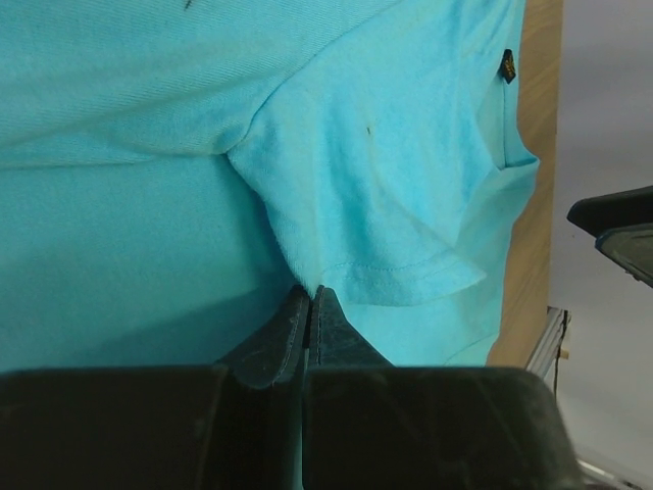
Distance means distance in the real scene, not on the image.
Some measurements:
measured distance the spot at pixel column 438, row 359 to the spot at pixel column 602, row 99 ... 30.1 centimeters
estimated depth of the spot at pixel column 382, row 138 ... 16.6 centimeters
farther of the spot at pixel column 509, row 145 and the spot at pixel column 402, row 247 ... The spot at pixel column 509, row 145
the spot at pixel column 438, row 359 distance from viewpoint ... 25.5 centimeters
